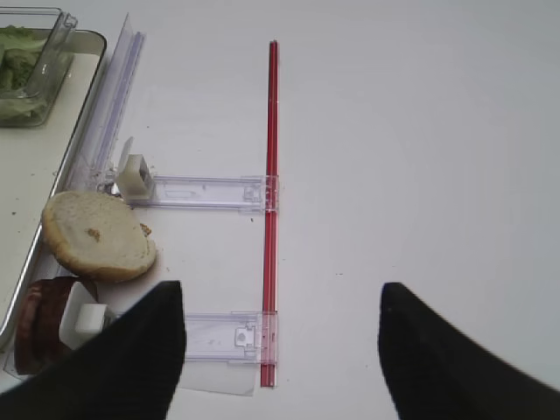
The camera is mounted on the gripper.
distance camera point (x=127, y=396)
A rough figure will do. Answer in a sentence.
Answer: In this image, the depth of point (x=127, y=396) is roughly 3 in.
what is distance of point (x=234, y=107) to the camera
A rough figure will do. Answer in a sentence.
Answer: Point (x=234, y=107) has a depth from the camera of 18 in.
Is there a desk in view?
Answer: yes
